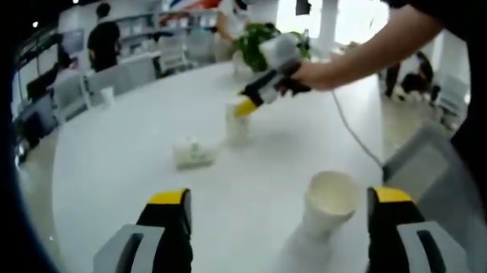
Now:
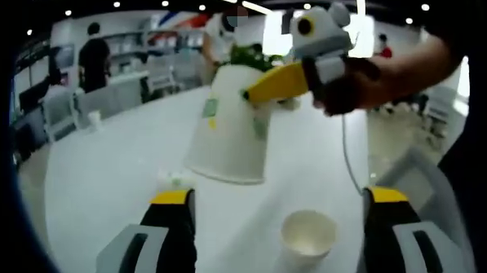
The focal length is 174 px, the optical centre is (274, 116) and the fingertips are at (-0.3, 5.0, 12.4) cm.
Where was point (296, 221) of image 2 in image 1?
[321, 180]
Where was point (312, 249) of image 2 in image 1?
[337, 209]
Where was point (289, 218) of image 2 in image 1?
[315, 178]
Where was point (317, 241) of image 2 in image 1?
[342, 201]
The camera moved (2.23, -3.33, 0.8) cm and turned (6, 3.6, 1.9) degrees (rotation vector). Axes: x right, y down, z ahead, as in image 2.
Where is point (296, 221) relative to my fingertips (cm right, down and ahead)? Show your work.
In image 1: (321, 180)
Lens distortion: too large to triangulate
Estimated depth ≈ 19.8 cm
Right of the camera ≈ 2.9 cm
Down from the camera ≈ 13.8 cm
From the fingertips = (right, down, depth) - fingertips = (2.9, 13.8, 19.8) - (-0.3, 5.0, 12.4) = (3.2, 8.8, 7.4) cm
Is that point where the fingertips would close? no
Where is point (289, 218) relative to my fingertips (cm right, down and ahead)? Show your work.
In image 1: (315, 178)
Lens distortion: too large to triangulate
Estimated depth ≈ 20.0 cm
Right of the camera ≈ 2.0 cm
Down from the camera ≈ 13.5 cm
From the fingertips = (right, down, depth) - fingertips = (2.0, 13.5, 20.0) - (-0.3, 5.0, 12.4) = (2.3, 8.5, 7.6) cm
Is that point where the fingertips would close? no
